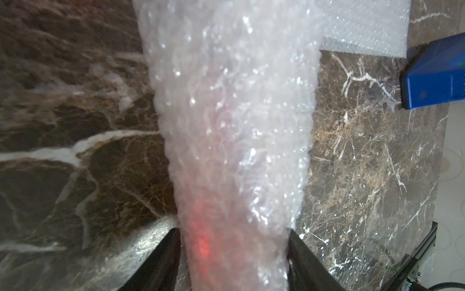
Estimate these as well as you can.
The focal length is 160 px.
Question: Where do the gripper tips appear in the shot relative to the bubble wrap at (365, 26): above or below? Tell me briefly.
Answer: In the shot, the gripper tips are below the bubble wrap at (365, 26).

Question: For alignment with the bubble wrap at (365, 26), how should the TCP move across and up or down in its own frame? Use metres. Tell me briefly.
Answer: Go 0.165 metres right and 0.119 metres up.

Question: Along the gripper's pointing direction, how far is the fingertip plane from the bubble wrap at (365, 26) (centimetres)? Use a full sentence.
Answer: Counting only the direction the gripper points, the bubble wrap at (365, 26) is ahead of the jaw tips by 17.5 centimetres.

